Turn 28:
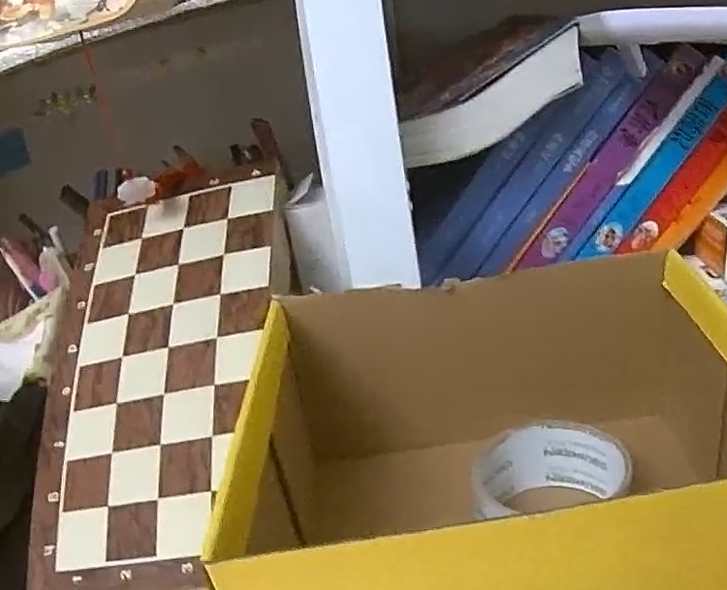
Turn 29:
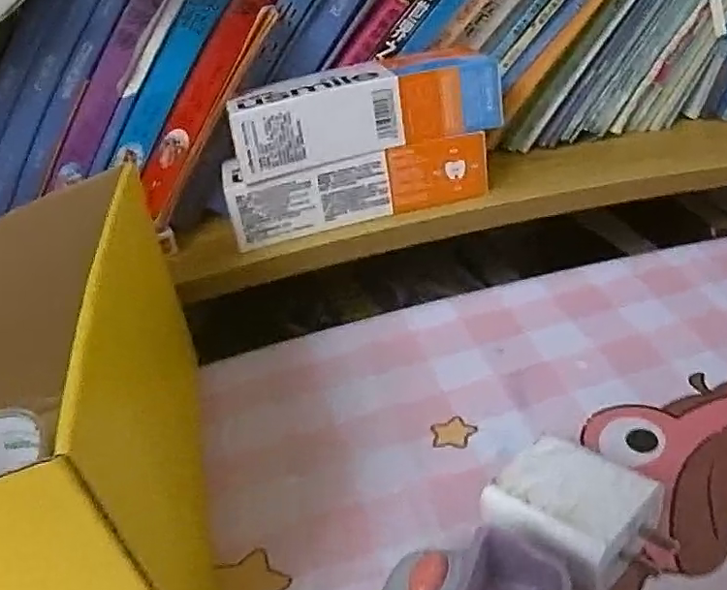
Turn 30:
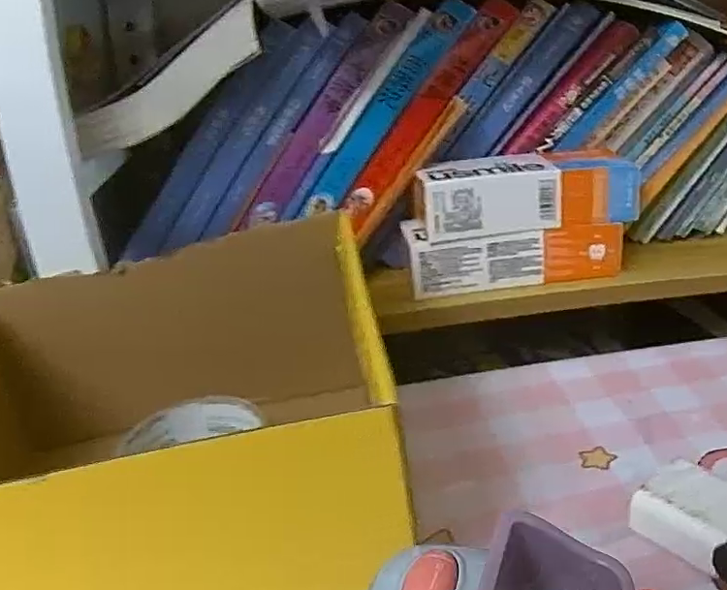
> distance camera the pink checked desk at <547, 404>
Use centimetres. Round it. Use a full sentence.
Measured from the camera, the pink checked desk at <547, 404> is 42 cm away.
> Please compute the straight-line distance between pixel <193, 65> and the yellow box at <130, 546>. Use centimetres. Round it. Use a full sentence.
The distance separating pixel <193, 65> and the yellow box at <130, 546> is roughly 29 cm.
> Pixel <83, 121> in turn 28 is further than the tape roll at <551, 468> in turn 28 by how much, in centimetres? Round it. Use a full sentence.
Pixel <83, 121> in turn 28 is farther from the camera than the tape roll at <551, 468> in turn 28 by 30 cm.
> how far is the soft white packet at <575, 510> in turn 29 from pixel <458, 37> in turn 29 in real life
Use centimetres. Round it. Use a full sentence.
distance from pixel <458, 37> in turn 29 to the soft white packet at <575, 510> in turn 29 is roughly 31 cm
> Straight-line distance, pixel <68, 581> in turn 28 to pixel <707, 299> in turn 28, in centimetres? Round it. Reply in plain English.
Straight-line distance, pixel <68, 581> in turn 28 to pixel <707, 299> in turn 28: 37 cm.
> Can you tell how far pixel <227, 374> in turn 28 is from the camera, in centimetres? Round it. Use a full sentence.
The range from the camera to pixel <227, 374> in turn 28 is 39 cm.
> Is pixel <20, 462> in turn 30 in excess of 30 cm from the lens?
yes
